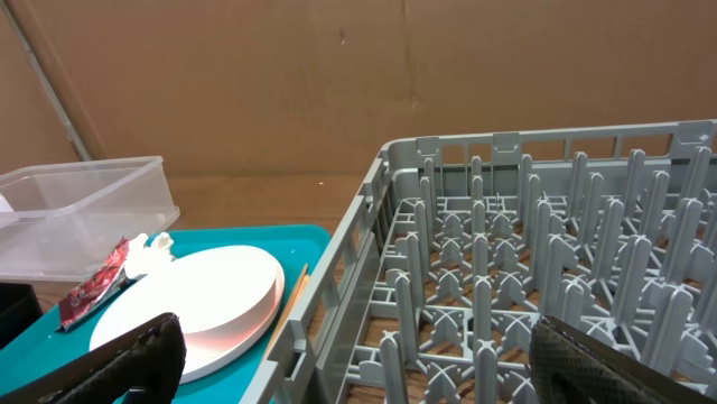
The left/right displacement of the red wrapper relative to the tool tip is 0.297 meters left.
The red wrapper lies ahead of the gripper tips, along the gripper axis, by 0.266 meters.
